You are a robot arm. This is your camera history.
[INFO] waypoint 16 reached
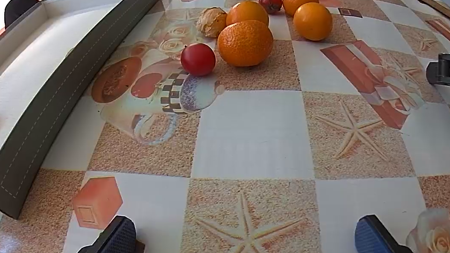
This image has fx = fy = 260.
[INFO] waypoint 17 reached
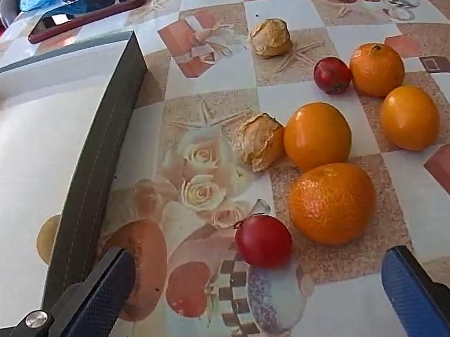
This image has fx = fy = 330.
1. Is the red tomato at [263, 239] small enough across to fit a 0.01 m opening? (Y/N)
N
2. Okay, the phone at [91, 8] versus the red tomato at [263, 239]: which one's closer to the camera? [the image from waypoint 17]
the red tomato
